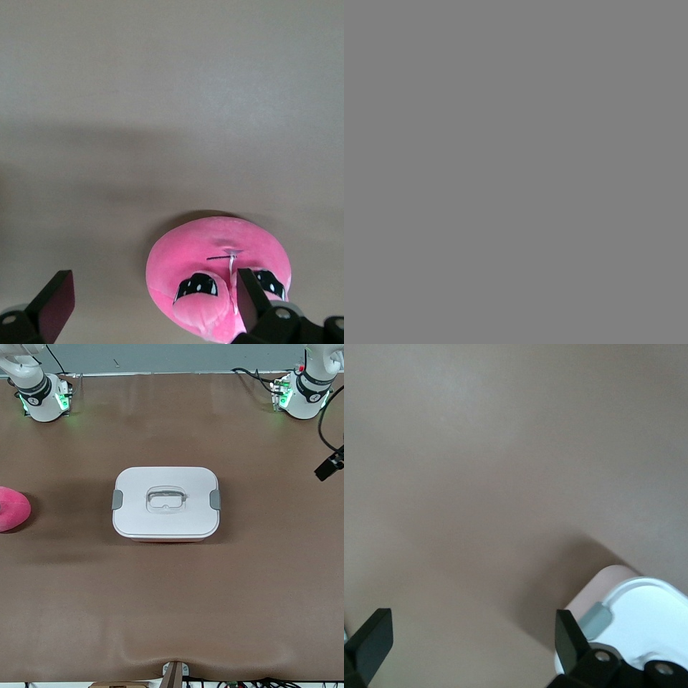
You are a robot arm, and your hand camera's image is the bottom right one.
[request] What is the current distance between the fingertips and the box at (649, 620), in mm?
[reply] 390
